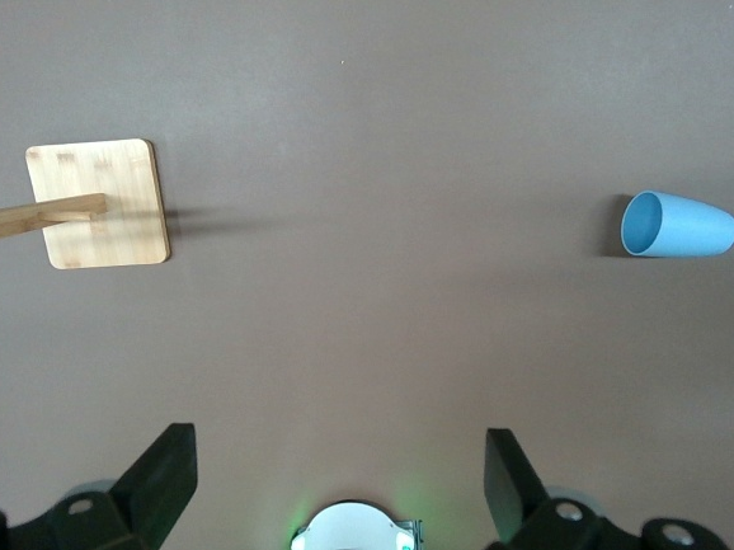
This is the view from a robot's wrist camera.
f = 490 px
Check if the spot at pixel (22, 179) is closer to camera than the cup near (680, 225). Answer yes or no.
No
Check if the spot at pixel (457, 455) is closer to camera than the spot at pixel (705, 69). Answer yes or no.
No
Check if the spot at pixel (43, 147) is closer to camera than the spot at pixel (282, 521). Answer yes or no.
Yes
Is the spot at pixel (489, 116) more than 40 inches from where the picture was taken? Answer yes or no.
No
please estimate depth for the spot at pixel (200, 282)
About 26 inches
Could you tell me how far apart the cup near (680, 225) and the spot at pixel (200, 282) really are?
About 24 inches
